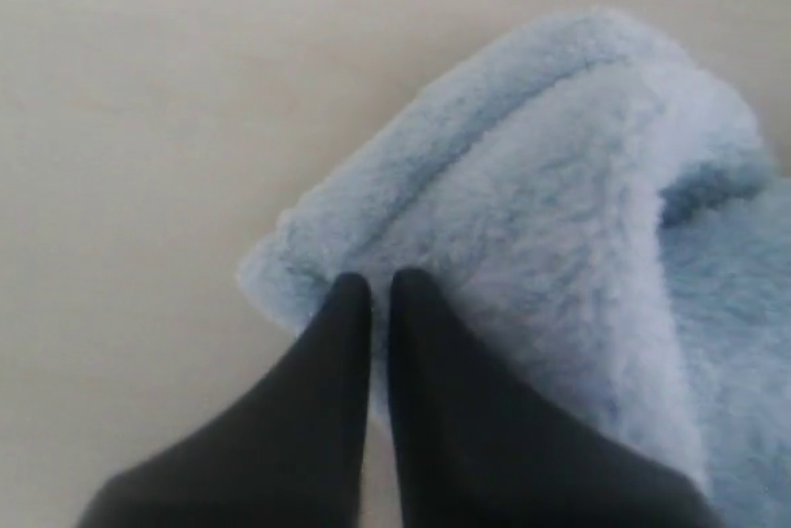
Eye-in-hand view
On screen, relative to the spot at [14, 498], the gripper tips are higher.
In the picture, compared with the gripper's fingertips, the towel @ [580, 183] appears higher.
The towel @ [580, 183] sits 46 mm from the gripper's fingertips.
